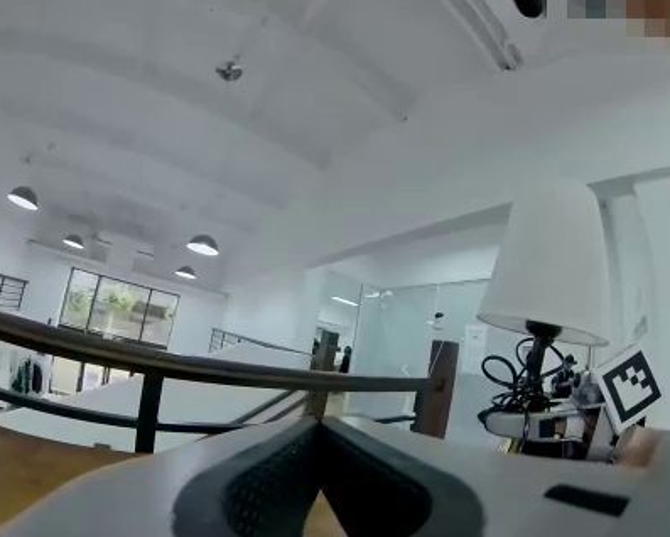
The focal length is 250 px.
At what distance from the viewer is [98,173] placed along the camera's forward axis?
3932 millimetres

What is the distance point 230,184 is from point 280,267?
1880mm

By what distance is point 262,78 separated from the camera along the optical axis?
2.457 meters

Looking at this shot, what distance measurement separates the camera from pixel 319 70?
2335 mm

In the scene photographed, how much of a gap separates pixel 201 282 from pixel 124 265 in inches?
83.17

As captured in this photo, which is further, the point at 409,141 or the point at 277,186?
the point at 277,186

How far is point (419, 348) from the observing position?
13.019 feet

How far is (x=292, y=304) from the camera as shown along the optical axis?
13.568ft

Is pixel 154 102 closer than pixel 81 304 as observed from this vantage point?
Yes

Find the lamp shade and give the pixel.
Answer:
[549,260]

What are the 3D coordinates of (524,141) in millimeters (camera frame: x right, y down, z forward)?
(1286, -887, 1466)

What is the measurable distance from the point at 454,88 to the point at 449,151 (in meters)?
0.790

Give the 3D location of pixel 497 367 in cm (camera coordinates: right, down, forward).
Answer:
(215.2, 124.8, 292.1)

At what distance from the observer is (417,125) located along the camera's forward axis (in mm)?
2385

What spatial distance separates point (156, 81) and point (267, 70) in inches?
56.98

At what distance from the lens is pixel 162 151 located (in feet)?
11.641

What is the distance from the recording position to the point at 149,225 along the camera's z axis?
5.585 meters

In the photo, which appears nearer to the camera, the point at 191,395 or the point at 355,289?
the point at 191,395
